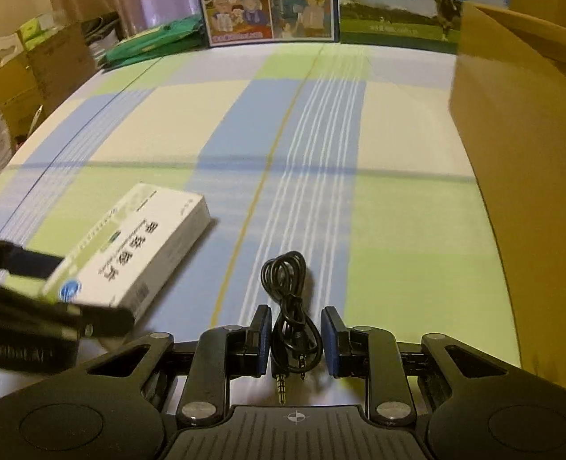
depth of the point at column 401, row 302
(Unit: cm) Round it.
19 cm
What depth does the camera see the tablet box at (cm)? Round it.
19 cm
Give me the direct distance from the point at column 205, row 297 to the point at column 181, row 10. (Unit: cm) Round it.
158 cm
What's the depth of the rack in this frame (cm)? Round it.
Rack not visible
